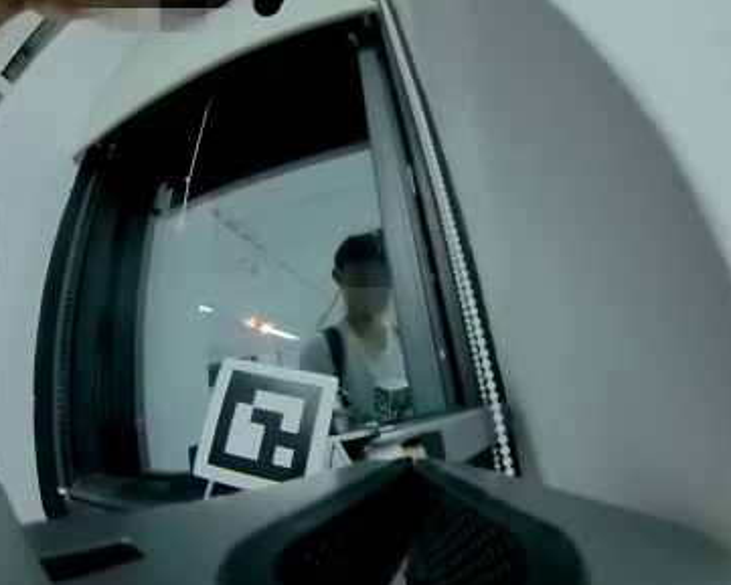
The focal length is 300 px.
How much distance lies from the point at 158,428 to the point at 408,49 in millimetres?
888

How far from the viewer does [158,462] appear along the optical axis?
0.591 meters

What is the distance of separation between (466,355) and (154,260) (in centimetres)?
79.7

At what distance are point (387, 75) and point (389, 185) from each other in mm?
224

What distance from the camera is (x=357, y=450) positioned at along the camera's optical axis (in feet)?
0.531

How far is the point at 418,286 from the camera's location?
309mm

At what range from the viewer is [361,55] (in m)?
0.463

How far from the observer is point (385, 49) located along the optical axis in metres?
0.439

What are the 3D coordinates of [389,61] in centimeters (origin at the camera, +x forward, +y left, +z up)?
(42.1, -2.7, 36.5)

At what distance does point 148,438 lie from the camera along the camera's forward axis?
0.596 metres

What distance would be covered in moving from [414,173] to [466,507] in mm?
347

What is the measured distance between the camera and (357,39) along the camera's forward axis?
476 mm

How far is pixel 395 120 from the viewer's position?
387mm

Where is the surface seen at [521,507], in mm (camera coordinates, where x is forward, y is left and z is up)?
(56, -35, -51)

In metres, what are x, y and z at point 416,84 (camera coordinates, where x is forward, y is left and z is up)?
(0.355, -0.058, 0.274)

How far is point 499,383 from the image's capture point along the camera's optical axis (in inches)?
9.67
